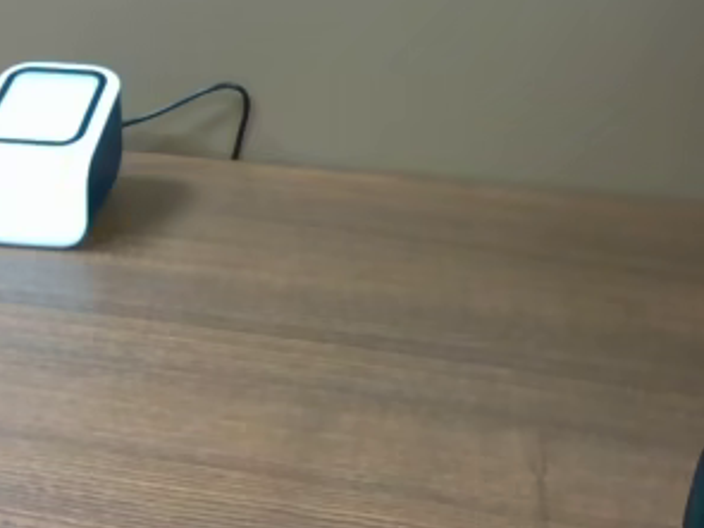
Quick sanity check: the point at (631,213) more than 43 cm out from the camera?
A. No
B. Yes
B. Yes

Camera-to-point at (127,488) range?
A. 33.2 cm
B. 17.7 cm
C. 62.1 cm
A. 33.2 cm

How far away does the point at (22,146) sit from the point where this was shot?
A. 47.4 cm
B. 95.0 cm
A. 47.4 cm

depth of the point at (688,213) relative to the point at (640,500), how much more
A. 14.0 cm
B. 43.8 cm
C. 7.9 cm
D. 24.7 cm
D. 24.7 cm

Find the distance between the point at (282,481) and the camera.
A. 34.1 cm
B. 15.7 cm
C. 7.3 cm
A. 34.1 cm

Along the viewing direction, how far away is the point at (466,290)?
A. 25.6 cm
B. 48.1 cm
B. 48.1 cm

